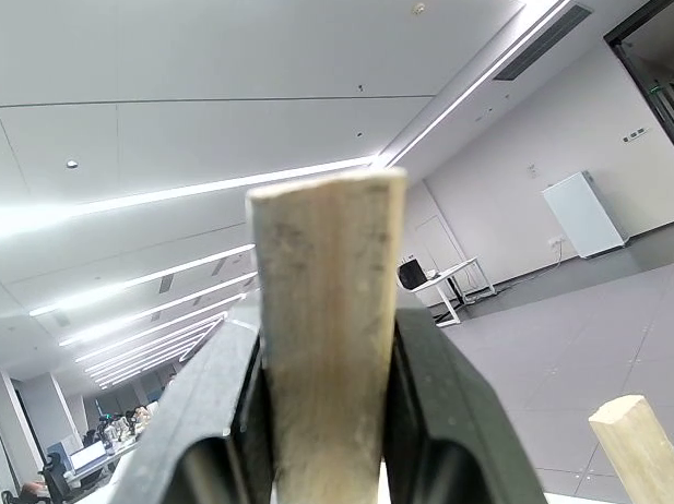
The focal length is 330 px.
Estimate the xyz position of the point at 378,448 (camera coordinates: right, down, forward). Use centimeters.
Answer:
(0.9, 4.2, 6.8)

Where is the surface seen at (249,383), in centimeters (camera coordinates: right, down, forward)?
(-1.6, 2.3, 5.8)

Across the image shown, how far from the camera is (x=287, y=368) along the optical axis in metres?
0.062

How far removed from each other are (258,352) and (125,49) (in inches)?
89.35

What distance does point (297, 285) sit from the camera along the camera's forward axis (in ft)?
0.197

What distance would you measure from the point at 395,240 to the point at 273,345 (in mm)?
30

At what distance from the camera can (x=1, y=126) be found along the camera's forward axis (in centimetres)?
177.4

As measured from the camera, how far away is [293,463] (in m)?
0.068

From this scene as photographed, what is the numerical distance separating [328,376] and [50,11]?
2.144m

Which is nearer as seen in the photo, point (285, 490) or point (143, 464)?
point (143, 464)

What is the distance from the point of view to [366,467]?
0.229 feet

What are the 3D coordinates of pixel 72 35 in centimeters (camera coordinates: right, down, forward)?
(-124.3, -101.9, 157.2)

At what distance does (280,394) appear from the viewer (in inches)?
2.49

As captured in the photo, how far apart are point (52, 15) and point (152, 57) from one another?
466 millimetres

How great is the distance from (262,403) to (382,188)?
0.151 ft

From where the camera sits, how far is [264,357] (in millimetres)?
62

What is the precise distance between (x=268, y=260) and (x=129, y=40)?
2237mm

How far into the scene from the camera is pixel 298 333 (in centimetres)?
6.1

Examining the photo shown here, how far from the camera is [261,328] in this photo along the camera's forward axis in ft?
0.205
